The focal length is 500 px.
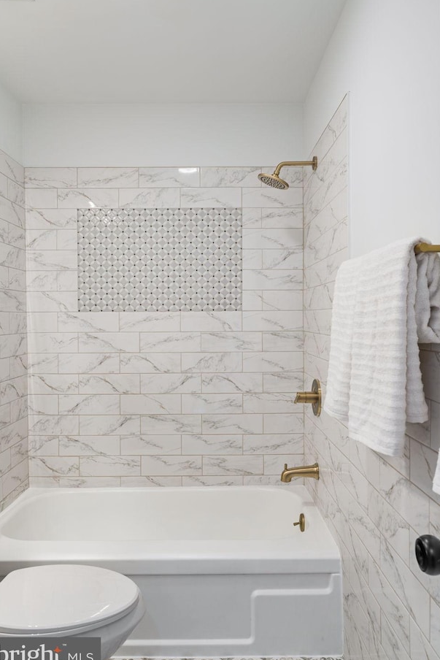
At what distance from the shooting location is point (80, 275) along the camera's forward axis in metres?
3.04

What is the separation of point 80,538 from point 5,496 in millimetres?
513

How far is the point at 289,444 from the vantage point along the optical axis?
3075 mm

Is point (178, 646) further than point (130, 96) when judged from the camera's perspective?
No

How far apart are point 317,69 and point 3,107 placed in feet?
5.59

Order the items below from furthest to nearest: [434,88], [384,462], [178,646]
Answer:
[178,646] > [384,462] > [434,88]

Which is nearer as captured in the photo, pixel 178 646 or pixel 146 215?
pixel 178 646

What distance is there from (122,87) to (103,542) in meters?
2.36

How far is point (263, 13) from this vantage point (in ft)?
6.84

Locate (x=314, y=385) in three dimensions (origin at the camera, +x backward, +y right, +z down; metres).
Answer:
(-2.63, 0.49, 0.29)

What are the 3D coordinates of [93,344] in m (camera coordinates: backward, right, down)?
(-3.04, -0.76, 0.09)

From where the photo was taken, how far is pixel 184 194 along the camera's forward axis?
3.02 m

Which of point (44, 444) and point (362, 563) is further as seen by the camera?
point (44, 444)

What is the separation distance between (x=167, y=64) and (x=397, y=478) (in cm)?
221

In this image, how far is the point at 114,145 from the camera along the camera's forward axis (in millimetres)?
3005

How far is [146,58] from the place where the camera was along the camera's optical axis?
246cm

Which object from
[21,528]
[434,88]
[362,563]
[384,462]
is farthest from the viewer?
[21,528]

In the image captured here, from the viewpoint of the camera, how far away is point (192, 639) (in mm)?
2190

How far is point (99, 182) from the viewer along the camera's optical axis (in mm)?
3014

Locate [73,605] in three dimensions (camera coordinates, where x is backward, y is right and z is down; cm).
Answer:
(-175, -51, 95)

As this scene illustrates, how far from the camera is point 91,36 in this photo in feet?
7.44

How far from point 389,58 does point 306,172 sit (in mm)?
1440

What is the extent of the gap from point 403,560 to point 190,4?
7.03 ft
